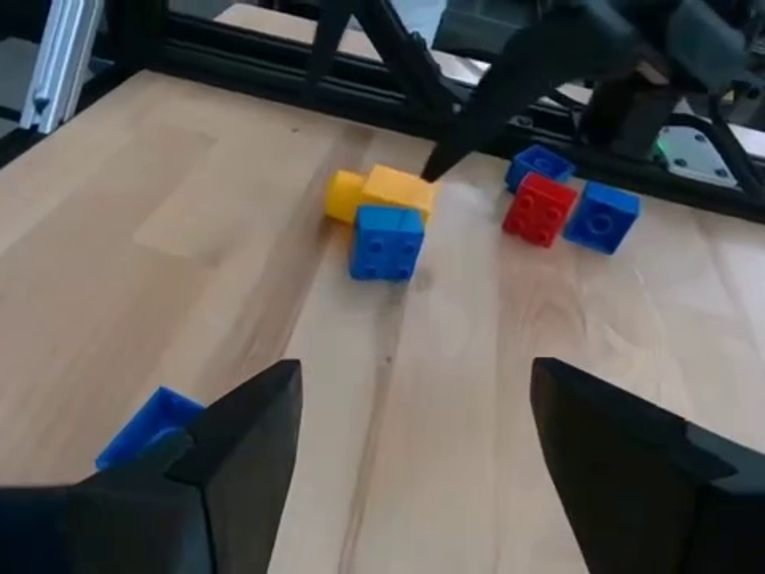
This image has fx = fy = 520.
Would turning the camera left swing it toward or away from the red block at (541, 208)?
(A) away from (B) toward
(A) away from
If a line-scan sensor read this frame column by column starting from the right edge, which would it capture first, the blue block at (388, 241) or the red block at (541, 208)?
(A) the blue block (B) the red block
(B) the red block
